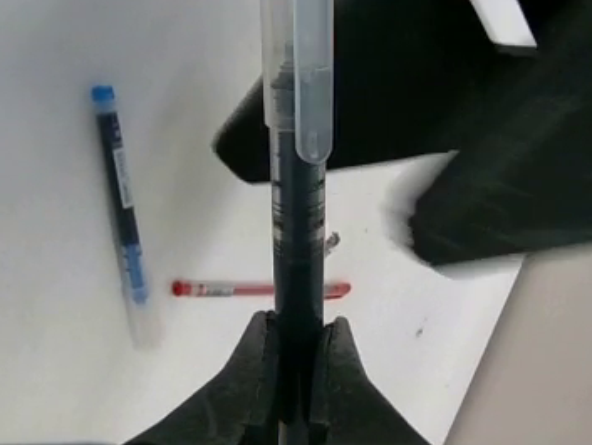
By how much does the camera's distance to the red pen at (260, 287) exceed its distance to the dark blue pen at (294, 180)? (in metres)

0.301 metres

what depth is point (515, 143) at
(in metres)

0.097 metres

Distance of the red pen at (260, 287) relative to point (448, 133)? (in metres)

0.257 metres

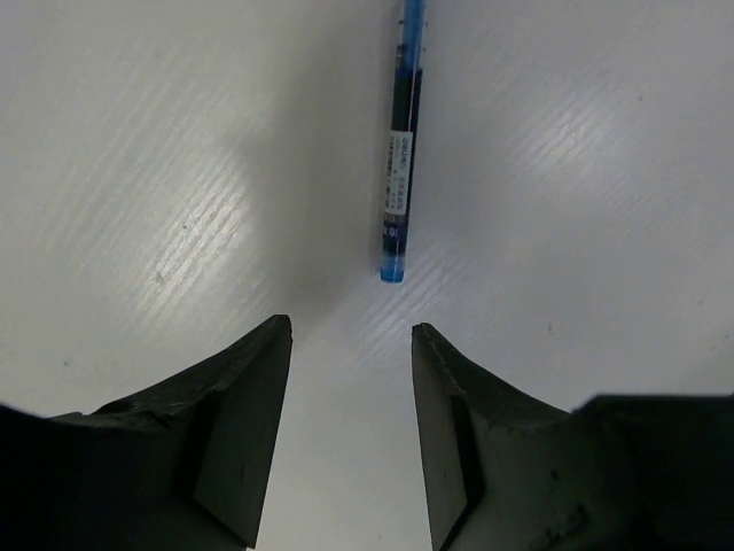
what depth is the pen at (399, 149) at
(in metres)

0.161 metres

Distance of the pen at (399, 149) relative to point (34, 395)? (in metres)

0.181 metres

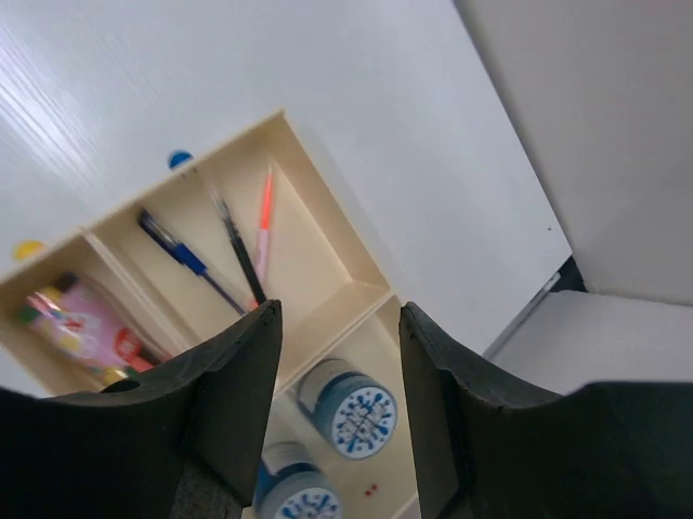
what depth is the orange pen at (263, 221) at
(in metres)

0.363 metres

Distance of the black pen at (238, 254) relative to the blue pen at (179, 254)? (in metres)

0.047 metres

